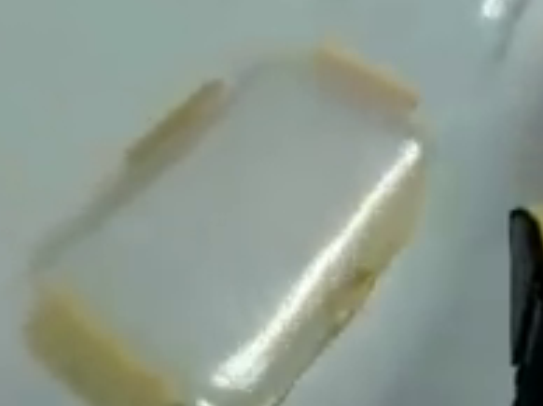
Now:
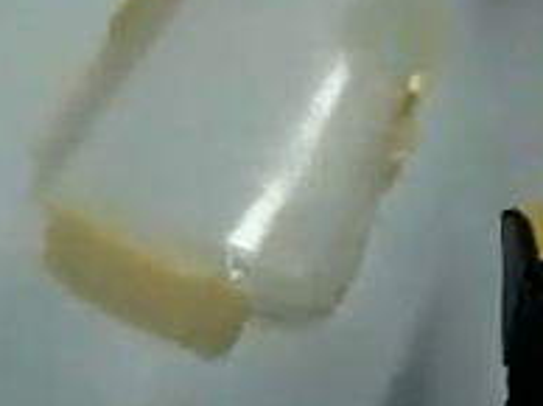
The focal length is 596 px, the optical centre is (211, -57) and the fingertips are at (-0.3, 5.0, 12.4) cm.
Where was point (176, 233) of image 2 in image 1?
[137, 337]
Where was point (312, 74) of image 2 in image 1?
[298, 234]
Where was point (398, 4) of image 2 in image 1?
[385, 185]
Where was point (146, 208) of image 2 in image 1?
[120, 311]
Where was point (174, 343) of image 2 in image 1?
out of view
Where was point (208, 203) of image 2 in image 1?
[172, 322]
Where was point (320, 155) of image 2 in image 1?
[279, 302]
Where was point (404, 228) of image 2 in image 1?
[334, 376]
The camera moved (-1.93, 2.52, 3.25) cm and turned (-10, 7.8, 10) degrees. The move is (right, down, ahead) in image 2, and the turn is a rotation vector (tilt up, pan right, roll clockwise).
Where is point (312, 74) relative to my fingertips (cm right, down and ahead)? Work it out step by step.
In image 1: (298, 234)
Lens distortion: too large to triangulate
Depth by eye ~ 21.2 cm
Right of the camera ~ 3.7 cm
Down from the camera ~ 4.8 cm
Offset = (right, down, depth) - fingertips = (3.7, 4.8, 21.2) - (-0.3, 5.0, 12.4) = (4.0, -0.2, 8.8) cm
Would closing now pinch that exact spot? no
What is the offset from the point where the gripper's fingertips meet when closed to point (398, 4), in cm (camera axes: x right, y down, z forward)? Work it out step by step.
In image 1: (385, 185)
Lens distortion: too large to triangulate
Depth by eye ~ 23.8 cm
Right of the camera ~ 7.8 cm
Down from the camera ~ 2.5 cm
Offset = (right, down, depth) - fingertips = (7.8, 2.5, 23.8) - (-0.3, 5.0, 12.4) = (8.1, -2.5, 11.4) cm
Would closing now pinch that exact spot? no
